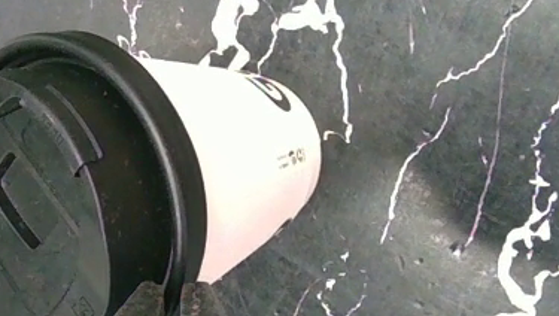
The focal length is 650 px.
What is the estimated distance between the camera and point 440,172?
0.230 m

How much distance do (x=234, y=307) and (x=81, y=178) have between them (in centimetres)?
15.6

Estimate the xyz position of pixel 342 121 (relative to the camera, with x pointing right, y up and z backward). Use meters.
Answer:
(0.022, 0.013, -0.243)

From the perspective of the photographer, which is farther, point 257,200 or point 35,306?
point 257,200

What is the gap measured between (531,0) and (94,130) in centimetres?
14.4

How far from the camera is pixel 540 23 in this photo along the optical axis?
211mm

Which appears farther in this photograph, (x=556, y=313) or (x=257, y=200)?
(x=556, y=313)

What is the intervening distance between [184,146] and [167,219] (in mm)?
17

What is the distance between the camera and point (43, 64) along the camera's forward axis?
0.148 metres

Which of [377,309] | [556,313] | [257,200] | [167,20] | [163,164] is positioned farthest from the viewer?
[167,20]

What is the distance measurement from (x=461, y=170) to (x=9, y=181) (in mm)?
149

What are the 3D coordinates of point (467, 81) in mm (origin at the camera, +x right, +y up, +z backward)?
(60, 24, -223)

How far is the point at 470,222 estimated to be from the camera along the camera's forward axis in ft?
0.750

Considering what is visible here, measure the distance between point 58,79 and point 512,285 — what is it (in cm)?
16.4

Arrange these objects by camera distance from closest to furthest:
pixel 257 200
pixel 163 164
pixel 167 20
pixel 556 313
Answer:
pixel 163 164 → pixel 257 200 → pixel 556 313 → pixel 167 20

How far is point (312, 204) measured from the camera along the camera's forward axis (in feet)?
0.830

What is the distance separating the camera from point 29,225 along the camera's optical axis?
142 millimetres

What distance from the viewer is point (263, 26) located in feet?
0.824

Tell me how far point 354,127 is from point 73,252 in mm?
130

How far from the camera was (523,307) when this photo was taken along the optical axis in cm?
22.5

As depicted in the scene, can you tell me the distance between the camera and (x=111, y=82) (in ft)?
0.471

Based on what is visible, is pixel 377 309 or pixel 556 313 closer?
pixel 556 313

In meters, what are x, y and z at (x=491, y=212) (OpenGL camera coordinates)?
(0.070, -0.019, -0.225)
